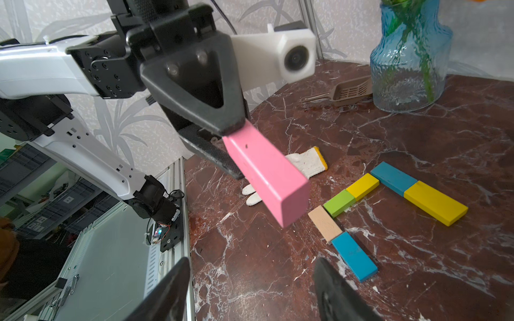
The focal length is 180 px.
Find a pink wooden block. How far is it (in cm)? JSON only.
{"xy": [281, 185], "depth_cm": 7.3}
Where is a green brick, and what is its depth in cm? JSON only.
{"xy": [343, 199], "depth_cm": 32.6}
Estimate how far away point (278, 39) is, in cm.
15.3
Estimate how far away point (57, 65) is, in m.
0.205
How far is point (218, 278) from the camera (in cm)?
36.4
